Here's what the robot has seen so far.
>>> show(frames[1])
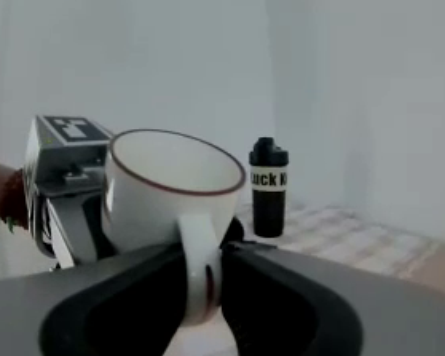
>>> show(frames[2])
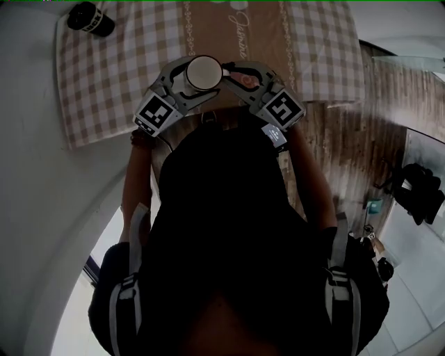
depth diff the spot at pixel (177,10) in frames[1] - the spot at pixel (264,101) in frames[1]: -191 mm.
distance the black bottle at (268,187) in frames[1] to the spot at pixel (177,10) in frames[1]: 637 mm.
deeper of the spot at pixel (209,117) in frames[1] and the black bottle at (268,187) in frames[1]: The spot at pixel (209,117) in frames[1].
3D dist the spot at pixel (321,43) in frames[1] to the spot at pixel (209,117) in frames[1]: 423 mm.
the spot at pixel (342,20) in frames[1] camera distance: 537 mm.
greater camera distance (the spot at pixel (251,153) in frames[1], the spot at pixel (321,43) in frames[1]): The spot at pixel (321,43) in frames[1].
